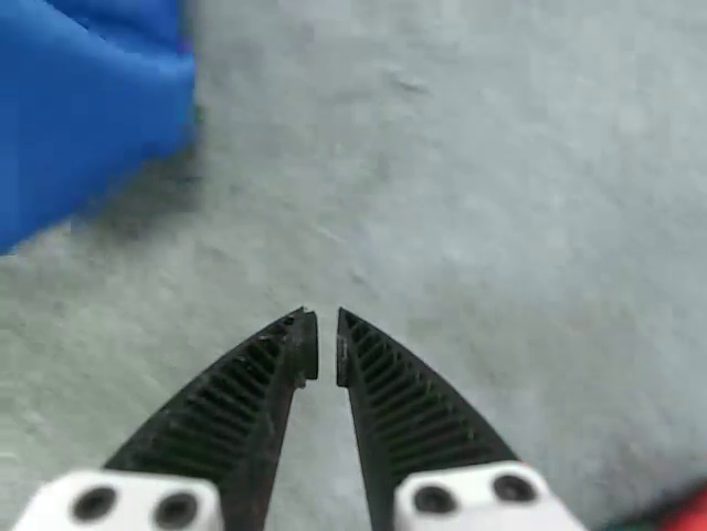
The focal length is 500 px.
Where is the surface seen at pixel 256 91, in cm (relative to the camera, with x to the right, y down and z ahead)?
(-3.4, -6.4, 19.0)

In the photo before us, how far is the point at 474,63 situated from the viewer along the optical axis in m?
0.191

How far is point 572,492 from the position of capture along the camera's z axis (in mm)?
253

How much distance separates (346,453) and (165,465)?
17.2 cm

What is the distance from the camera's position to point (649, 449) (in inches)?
9.72

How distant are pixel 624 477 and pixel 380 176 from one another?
196 millimetres

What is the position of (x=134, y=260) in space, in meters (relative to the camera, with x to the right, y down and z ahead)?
(-0.088, 0.000, 0.207)

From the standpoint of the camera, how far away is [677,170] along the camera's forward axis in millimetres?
206

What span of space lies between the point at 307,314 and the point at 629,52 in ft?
0.527

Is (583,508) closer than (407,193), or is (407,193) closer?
(407,193)

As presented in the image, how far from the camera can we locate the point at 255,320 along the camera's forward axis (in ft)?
0.715

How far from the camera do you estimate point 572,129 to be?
0.199 meters

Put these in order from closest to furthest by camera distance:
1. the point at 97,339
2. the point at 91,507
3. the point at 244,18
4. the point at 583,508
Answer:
the point at 91,507 → the point at 244,18 → the point at 97,339 → the point at 583,508

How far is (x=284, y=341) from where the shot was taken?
122 mm

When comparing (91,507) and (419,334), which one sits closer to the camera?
(91,507)

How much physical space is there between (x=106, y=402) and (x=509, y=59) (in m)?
0.221

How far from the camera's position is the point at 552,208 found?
0.208 meters

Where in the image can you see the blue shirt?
(90, 100)
